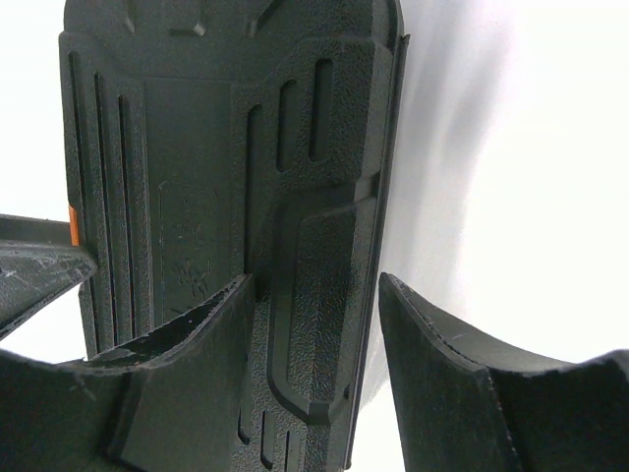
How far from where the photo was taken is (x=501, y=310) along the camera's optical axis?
186mm

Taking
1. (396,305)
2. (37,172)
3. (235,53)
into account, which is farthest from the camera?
(37,172)

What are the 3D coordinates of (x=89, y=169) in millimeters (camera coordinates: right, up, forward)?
(-143, 43, 221)

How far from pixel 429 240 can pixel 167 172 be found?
0.488 ft

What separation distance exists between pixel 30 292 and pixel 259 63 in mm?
152

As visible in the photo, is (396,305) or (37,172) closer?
(396,305)

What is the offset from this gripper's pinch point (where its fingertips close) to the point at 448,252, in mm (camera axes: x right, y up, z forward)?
(72, 9, 43)

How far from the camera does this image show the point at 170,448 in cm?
6.1

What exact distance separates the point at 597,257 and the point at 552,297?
2.8 centimetres

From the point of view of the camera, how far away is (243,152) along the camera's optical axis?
170 mm

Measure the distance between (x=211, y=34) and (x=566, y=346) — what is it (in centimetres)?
23.5

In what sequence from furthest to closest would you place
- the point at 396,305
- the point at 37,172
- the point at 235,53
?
the point at 37,172
the point at 235,53
the point at 396,305

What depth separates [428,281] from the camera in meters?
0.199

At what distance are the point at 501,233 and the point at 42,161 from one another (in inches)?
14.33

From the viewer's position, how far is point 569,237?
17.2cm

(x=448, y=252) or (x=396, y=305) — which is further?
(x=448, y=252)

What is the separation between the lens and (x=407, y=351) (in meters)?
0.092

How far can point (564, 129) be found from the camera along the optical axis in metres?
0.164

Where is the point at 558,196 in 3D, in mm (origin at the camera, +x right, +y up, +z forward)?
(118, 21, 170)

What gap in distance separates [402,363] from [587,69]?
15.9 cm

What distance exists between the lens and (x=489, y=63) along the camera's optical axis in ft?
0.555

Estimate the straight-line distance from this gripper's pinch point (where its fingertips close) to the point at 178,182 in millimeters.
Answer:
99

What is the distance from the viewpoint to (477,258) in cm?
18.7

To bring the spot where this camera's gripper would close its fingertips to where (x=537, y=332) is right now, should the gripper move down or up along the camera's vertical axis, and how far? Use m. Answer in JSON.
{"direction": "down", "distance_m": 0.032}

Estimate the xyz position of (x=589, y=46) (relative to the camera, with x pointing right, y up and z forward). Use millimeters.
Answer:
(122, 86, 153)

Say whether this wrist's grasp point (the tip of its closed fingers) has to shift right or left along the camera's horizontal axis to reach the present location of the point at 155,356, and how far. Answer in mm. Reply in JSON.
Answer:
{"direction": "left", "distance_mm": 29}
